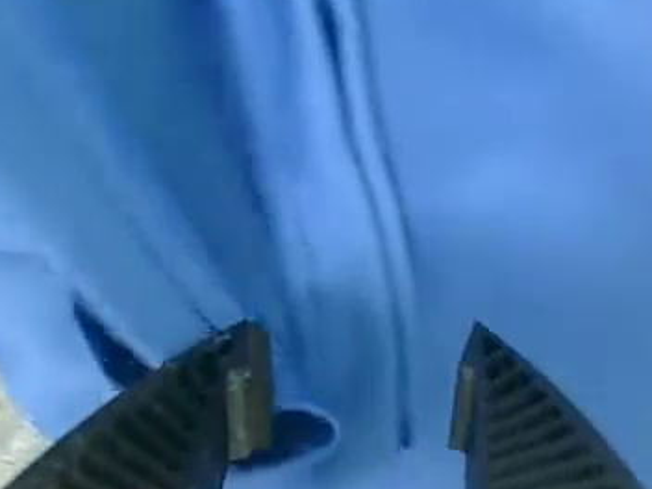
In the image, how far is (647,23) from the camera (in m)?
0.125

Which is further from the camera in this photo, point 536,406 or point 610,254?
point 610,254

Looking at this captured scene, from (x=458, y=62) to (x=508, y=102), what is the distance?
10 mm

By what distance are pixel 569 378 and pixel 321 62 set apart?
7.1 centimetres

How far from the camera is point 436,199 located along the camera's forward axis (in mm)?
134

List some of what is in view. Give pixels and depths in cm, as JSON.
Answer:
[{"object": "blue shirt", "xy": [460, 84], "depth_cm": 12.7}]

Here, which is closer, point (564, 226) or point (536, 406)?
point (536, 406)

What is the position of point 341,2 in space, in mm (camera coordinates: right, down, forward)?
(2, -35, 121)

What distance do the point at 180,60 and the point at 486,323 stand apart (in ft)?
0.219

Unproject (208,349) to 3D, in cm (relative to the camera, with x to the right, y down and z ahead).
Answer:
(-1.7, 1.5, 12.3)

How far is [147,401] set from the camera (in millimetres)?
110

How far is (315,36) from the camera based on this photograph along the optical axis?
123mm

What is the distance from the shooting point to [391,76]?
12.6cm

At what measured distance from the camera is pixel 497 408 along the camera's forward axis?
0.111 m

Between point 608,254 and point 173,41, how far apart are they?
78mm

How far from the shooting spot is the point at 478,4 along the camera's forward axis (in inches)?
4.80

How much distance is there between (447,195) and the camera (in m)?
0.134
